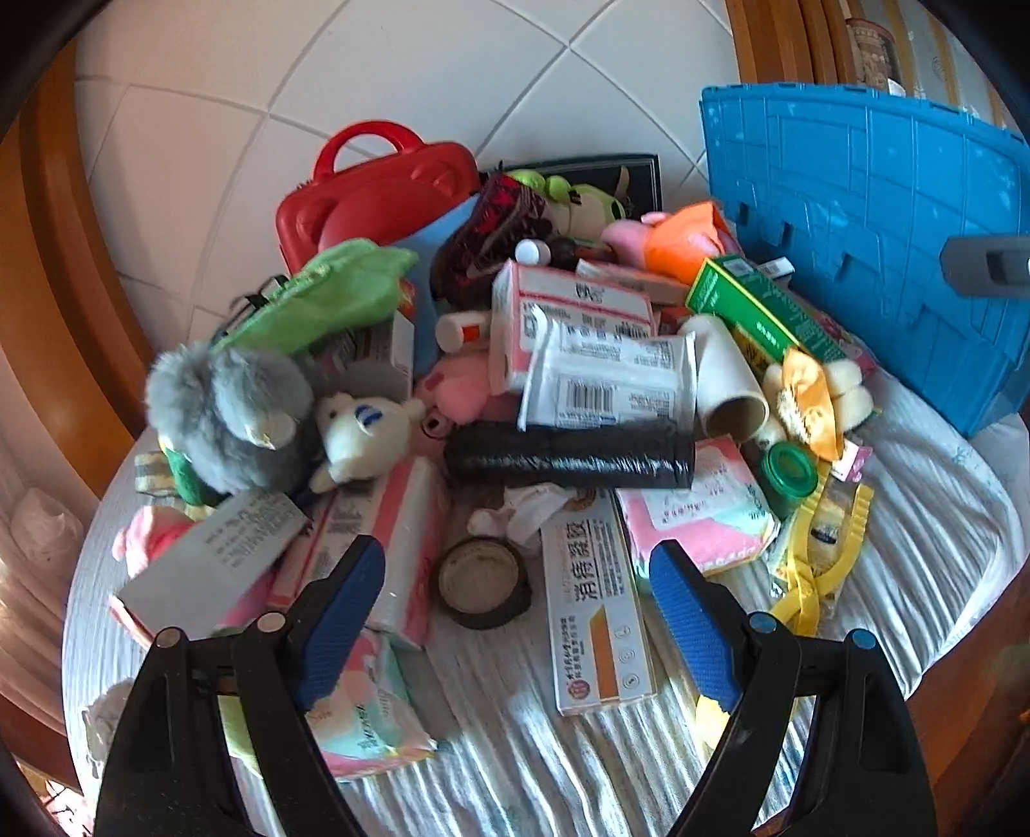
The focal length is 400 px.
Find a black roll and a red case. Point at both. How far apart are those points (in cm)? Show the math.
Black roll: pixel (642, 454), depth: about 19.3 cm
Red case: pixel (384, 199), depth: about 41.5 cm
Gap across the image: about 38.1 cm
Depth gap = 41.5 - 19.3 = 22.2 cm
Straight-line distance = sqrt(gap across the image^2 + depth gap^2) = sqrt(38.1^2 + 22.2^2) = 44.1 cm
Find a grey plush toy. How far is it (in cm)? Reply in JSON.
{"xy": [230, 411], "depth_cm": 14.3}
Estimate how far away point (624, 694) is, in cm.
14.2
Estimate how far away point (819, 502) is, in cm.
19.5
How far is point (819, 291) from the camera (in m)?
0.345
